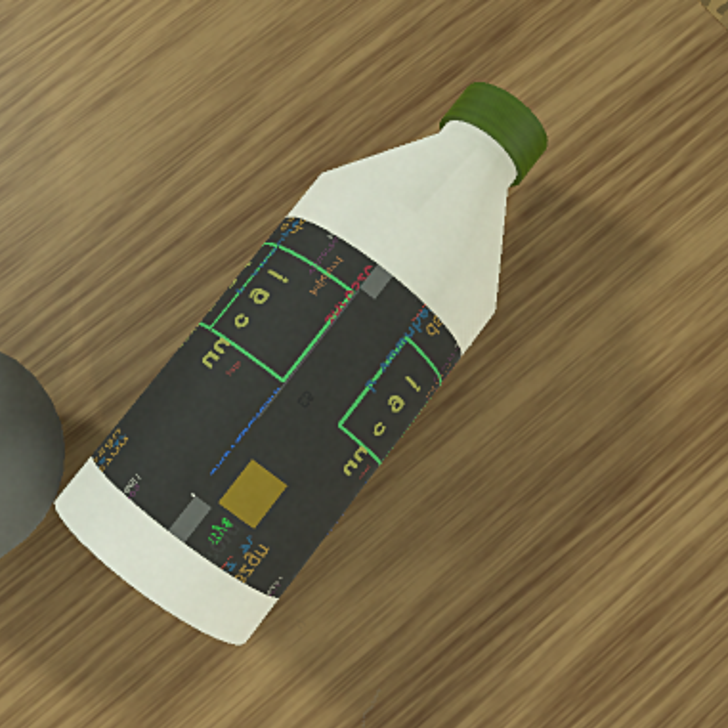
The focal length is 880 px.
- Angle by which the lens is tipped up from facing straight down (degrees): 10°
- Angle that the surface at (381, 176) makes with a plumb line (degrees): 51°
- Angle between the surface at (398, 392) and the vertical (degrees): 37°
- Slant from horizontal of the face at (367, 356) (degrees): 27°
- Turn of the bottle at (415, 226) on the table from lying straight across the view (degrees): 53°
